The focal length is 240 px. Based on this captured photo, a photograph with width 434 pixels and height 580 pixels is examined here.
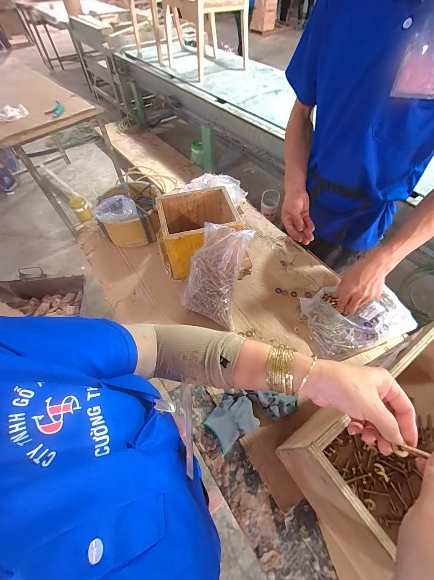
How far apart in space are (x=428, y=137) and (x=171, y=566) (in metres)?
0.78

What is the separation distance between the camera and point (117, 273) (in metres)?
0.78

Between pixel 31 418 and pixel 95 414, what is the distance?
4.6cm

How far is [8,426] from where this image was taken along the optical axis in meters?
0.17

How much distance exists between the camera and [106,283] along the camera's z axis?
753 millimetres

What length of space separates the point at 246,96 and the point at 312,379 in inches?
92.03

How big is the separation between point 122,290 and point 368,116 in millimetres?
755

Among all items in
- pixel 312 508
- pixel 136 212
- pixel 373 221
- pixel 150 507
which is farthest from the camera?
pixel 136 212

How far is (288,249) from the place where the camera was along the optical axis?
0.82m

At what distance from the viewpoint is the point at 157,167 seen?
8.109 feet

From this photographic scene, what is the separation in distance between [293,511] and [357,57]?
910 millimetres

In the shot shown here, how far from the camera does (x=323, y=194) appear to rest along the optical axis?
704 mm

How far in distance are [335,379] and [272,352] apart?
2.85 inches

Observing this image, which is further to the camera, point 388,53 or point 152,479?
point 388,53

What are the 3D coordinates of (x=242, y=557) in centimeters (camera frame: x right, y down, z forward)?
(10.4, 108.3, 98.2)

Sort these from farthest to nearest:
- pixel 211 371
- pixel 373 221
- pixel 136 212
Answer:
1. pixel 136 212
2. pixel 373 221
3. pixel 211 371

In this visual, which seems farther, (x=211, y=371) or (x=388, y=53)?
(x=388, y=53)

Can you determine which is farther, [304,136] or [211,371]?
[304,136]

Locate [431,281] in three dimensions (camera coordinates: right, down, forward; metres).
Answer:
(1.464, -0.060, 1.651)

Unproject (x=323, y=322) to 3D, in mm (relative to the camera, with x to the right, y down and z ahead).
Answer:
(278, 84, 633)

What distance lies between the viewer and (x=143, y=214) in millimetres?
761

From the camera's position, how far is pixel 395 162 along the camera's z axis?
0.56m

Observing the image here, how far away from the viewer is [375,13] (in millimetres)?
459
